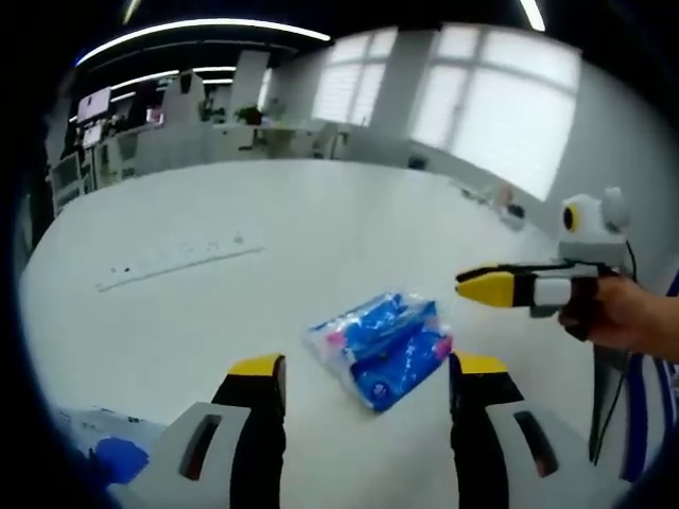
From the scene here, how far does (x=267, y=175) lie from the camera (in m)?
0.599

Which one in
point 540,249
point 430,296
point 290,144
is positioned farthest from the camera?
point 290,144

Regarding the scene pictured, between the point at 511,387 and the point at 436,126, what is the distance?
258.2cm

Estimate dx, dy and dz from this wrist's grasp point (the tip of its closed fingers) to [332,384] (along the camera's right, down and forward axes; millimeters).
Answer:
(-25, 60, 56)

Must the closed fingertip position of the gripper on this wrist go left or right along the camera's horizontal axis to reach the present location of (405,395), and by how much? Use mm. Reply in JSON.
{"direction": "right", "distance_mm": 43}

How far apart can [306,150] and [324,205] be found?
2548mm

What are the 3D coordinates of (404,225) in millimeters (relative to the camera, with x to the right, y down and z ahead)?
(96, -84, 512)

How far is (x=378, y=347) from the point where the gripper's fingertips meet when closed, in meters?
0.069

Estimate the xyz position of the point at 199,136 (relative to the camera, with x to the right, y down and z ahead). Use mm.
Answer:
(-859, -659, 815)

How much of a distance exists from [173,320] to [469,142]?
2.430 meters

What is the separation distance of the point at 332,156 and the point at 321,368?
9.114 feet

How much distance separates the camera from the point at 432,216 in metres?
0.619

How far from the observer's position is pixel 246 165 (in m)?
0.650

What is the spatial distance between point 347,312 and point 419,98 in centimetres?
272.6

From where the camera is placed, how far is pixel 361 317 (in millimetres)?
249

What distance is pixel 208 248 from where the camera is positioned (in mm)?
279

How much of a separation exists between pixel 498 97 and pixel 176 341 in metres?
2.575

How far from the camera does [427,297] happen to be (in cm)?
31.5

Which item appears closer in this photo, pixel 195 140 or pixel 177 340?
pixel 177 340

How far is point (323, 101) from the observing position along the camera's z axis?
3.187m

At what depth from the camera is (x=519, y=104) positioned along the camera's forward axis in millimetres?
1325

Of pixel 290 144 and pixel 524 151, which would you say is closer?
pixel 524 151

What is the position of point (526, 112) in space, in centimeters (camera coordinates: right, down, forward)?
(149.2, -135.7, 130.7)

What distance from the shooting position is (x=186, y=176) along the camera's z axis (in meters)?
0.490

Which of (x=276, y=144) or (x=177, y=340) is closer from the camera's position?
(x=177, y=340)

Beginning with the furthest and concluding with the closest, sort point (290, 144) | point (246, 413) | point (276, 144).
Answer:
point (276, 144), point (290, 144), point (246, 413)

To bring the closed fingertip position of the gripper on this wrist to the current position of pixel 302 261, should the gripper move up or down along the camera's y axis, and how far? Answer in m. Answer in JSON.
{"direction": "up", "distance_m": 0.051}
